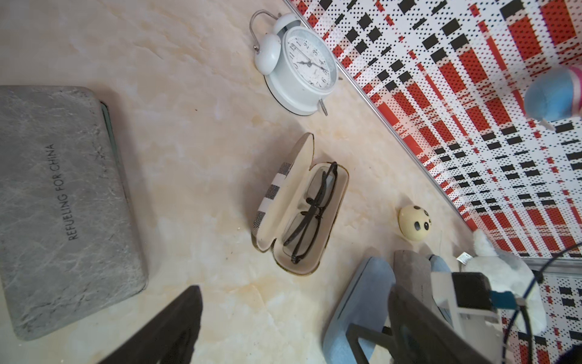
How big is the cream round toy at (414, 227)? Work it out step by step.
Physical size ≈ 6.5 cm
Opposite edges: (414, 205), (414, 240)
Size in the image = 240 - 205 = 35 px
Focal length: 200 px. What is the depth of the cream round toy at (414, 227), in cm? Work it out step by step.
Distance from the camera = focal length × physical size / size in the image = 200 × 6.5 / 35 = 37.1 cm
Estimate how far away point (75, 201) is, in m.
0.15
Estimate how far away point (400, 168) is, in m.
0.47
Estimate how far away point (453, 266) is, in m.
0.51
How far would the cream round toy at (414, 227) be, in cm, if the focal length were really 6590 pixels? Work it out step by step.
Distance from the camera = focal length × physical size / size in the image = 6590 × 6.5 / 35 = 1223.9 cm
